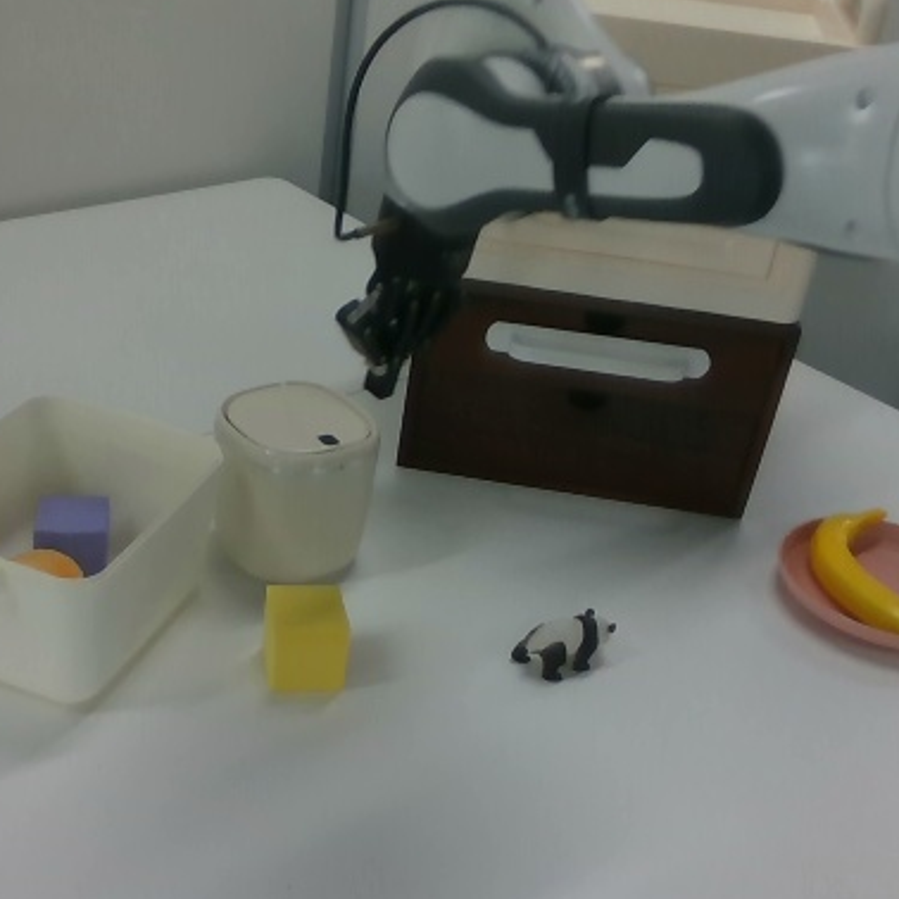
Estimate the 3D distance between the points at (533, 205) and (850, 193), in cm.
17.3
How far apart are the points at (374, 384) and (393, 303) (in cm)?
8.7
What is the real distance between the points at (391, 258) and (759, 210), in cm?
35.0
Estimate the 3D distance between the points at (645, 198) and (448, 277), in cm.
29.0
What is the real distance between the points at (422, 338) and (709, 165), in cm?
41.4
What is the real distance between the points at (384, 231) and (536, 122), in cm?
25.3
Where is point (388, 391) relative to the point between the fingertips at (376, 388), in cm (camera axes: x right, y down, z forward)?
0.9, 0.3, -0.7
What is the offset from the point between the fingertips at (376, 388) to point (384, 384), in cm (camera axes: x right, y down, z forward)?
0.5, -0.2, -1.9
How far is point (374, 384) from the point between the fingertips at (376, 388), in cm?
2.1
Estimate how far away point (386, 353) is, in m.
1.105
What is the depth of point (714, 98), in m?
0.731
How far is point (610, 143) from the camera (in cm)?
76.0
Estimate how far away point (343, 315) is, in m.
1.056
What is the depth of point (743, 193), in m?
0.722
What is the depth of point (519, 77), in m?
0.837
